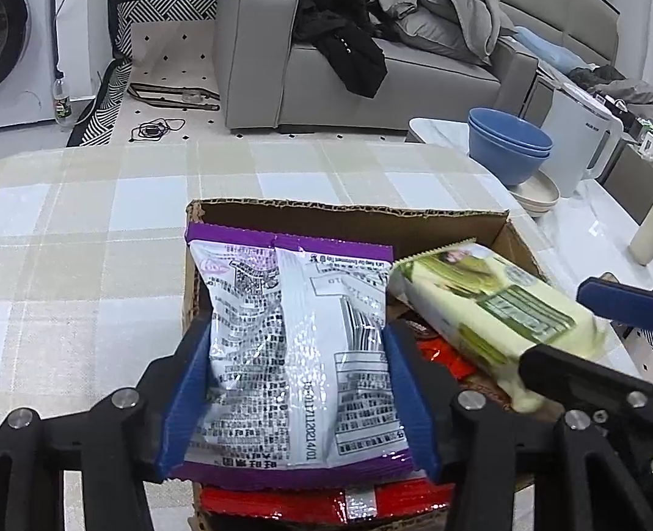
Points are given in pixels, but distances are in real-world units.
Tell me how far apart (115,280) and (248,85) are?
4.684 feet

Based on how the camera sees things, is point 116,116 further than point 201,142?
Yes

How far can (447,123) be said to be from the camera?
3.536 ft

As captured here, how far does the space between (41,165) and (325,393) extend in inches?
20.17

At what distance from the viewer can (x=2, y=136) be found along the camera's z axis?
134.0cm

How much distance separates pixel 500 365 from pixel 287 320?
0.109 m

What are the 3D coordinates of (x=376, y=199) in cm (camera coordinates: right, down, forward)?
(7.6, -9.9, 56.3)

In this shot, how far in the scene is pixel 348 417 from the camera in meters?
0.133

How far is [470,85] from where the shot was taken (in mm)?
1615

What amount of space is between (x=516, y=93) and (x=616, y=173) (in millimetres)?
812

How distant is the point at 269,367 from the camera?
135mm

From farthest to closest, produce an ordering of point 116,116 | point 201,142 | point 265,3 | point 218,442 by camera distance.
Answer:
point 116,116 → point 265,3 → point 201,142 → point 218,442

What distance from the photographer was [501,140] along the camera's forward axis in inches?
28.07

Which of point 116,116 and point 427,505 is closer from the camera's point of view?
point 427,505

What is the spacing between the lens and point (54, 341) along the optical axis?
0.265m

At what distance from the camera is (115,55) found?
69.04 inches

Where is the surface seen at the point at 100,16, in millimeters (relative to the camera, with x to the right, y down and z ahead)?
(-1133, -1246, 1351)
